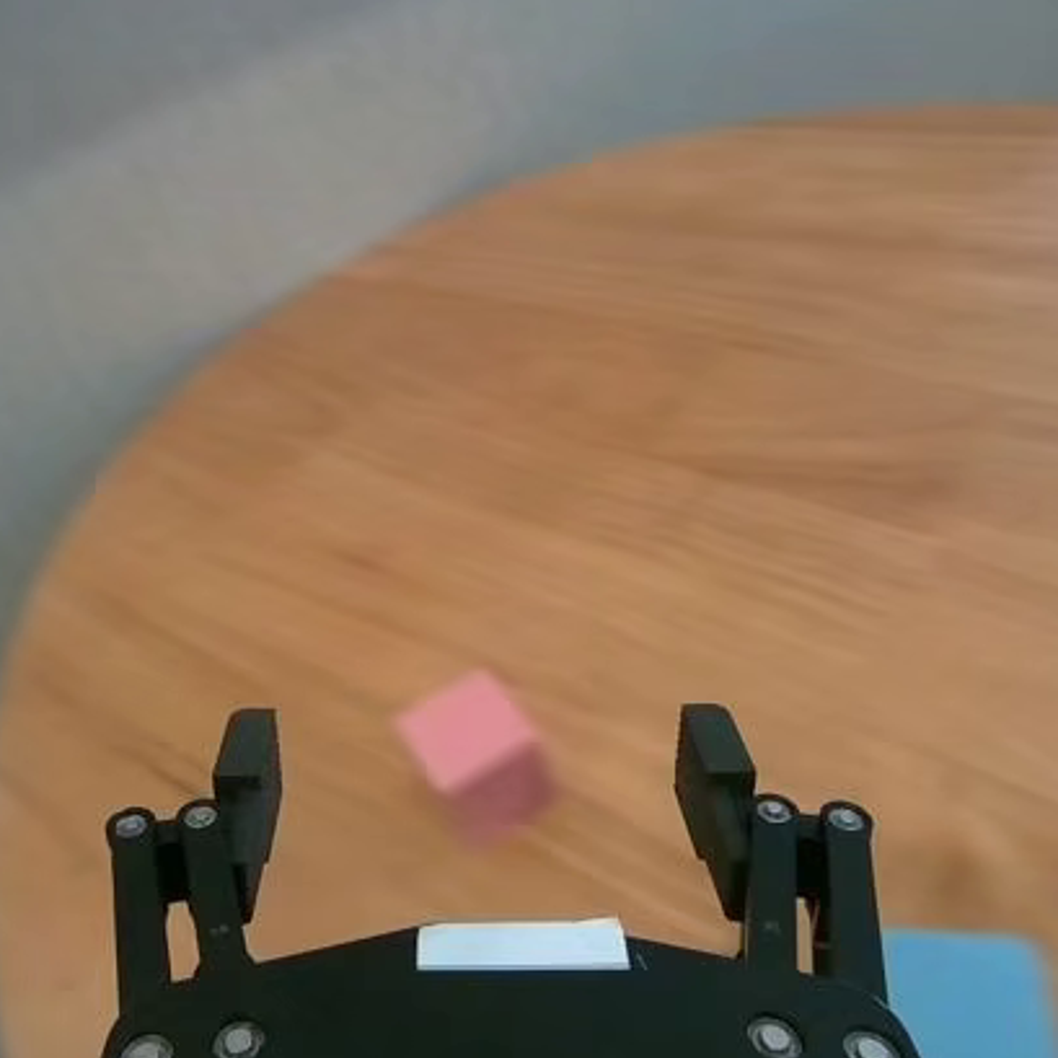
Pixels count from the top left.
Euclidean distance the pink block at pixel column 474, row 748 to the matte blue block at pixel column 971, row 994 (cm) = 12
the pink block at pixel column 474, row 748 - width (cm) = 3
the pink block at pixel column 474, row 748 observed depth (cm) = 27
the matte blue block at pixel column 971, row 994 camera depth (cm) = 19
